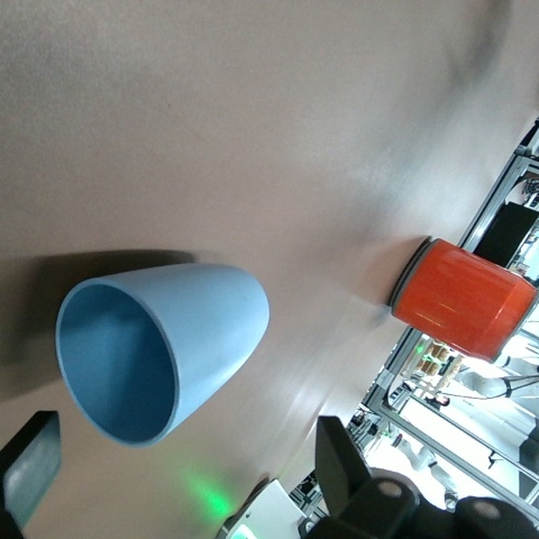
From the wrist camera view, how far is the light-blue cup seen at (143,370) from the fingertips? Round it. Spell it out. Eight centimetres
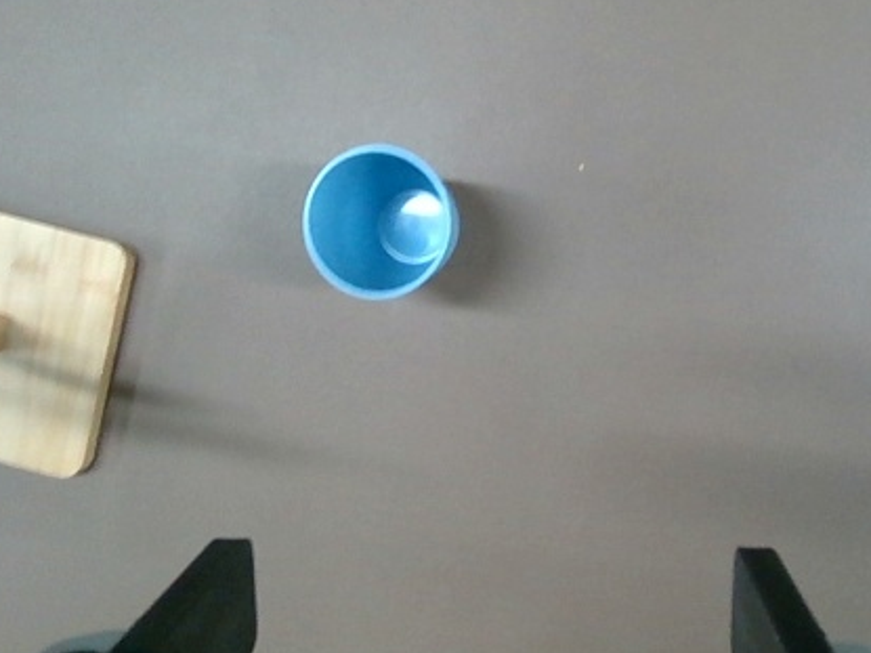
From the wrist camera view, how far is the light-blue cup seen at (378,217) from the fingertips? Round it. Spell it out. Thirty-seven centimetres
